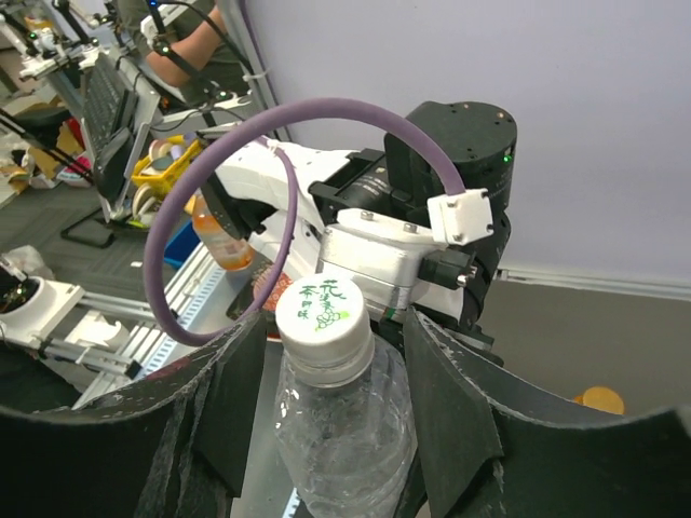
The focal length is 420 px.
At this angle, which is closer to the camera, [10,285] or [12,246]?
[10,285]

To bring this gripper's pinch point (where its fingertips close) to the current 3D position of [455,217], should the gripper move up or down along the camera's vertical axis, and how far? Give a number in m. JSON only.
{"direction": "up", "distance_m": 0.037}

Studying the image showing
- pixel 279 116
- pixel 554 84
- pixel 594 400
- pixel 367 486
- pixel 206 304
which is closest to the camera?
pixel 279 116

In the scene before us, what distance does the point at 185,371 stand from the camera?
0.091m

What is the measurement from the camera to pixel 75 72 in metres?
2.779

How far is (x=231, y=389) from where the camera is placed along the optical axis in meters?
0.101

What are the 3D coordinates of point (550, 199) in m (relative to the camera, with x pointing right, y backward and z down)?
(0.322, -0.661, -0.100)

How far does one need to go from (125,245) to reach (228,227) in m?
2.248

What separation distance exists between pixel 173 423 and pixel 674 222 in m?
0.754

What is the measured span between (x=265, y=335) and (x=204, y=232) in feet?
2.343

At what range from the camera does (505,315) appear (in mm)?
673

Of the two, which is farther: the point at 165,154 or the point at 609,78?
the point at 165,154

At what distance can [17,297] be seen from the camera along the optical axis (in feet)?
2.826

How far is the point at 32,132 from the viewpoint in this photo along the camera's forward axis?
2265 mm

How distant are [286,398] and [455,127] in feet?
0.528

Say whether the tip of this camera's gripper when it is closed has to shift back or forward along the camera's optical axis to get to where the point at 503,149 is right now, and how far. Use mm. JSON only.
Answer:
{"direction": "forward", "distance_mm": 60}

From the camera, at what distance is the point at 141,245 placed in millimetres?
2413

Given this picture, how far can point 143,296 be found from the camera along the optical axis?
2106 millimetres

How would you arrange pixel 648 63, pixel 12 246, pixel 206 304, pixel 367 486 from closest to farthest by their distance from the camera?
pixel 367 486
pixel 648 63
pixel 206 304
pixel 12 246

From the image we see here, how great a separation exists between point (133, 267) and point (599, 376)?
2.293 metres

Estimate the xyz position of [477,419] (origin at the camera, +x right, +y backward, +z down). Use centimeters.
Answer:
(2.3, -7.2, 2.7)

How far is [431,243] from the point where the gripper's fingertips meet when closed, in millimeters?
52

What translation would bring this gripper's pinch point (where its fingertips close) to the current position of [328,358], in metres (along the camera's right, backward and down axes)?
(-0.001, 0.018, 0.010)

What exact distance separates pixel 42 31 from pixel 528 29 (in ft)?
10.198

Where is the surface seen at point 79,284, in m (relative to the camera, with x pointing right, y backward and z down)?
(-1.471, -2.318, 0.120)

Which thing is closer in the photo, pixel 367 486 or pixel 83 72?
pixel 367 486

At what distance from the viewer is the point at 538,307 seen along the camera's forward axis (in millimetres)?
669
